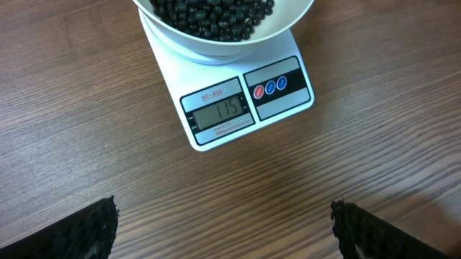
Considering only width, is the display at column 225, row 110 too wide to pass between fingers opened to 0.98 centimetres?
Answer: yes
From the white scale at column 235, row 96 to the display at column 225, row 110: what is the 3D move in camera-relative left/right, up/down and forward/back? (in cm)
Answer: left: 1.2 centimetres, down: 1.5 centimetres, back: 0.2 centimetres
